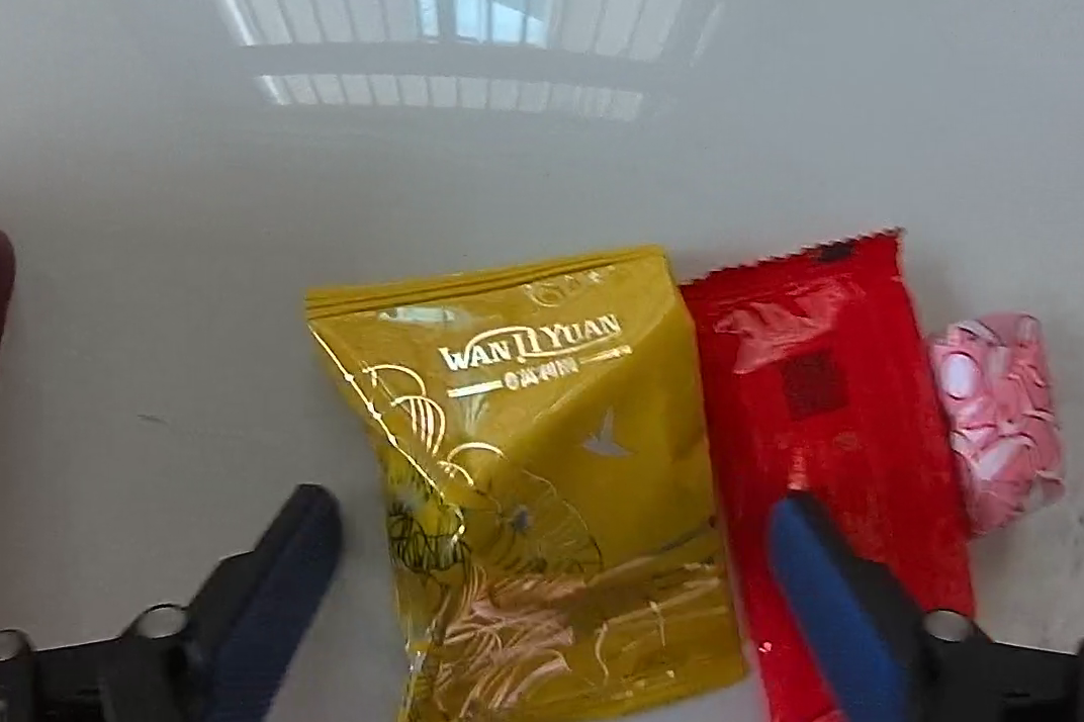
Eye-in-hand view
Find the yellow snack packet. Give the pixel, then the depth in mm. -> (541, 501), 104 mm
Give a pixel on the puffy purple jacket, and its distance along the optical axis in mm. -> I don't see a puffy purple jacket.
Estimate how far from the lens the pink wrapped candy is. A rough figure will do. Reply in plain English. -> Along the camera's viewing axis, the pink wrapped candy is 109 mm out.
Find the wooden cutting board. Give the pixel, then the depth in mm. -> This photo doesn't show any wooden cutting board.
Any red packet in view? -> yes
